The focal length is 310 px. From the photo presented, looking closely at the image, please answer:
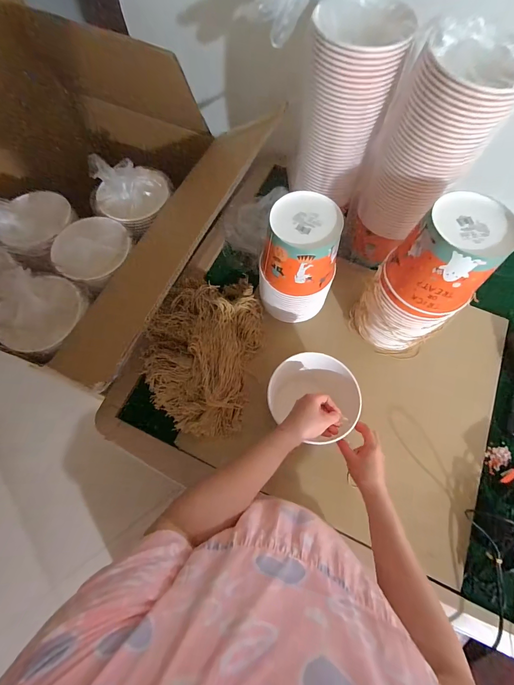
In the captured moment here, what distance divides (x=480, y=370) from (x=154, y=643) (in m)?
0.816

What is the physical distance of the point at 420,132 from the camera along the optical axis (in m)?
0.504

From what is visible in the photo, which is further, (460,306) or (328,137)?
(328,137)

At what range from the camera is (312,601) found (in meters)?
0.296

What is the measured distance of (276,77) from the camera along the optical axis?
0.810m

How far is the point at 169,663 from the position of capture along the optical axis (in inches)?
8.19

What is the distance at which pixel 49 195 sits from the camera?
72.8 centimetres

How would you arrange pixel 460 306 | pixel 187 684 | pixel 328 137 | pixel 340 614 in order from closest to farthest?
pixel 187 684
pixel 340 614
pixel 460 306
pixel 328 137

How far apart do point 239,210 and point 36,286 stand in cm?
47.7

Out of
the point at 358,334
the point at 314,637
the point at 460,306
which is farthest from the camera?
the point at 358,334

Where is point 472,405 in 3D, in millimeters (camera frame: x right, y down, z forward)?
(487, 143, 694)

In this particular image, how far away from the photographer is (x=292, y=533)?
39.0cm

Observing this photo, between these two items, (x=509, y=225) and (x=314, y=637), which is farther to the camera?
(x=509, y=225)

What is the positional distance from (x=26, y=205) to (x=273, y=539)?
0.826 meters

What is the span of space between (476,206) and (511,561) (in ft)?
1.969

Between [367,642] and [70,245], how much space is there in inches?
29.69

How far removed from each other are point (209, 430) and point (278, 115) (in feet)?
2.173

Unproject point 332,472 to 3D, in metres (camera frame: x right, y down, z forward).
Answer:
(0.153, 0.263, 0.623)

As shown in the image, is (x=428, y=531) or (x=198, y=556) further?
(x=428, y=531)

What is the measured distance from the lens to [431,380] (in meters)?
0.774

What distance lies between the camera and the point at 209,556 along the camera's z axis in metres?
0.322

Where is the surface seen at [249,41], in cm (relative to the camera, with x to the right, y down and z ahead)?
(-1.9, -73.6, 75.2)

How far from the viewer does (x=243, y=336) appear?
2.281 ft
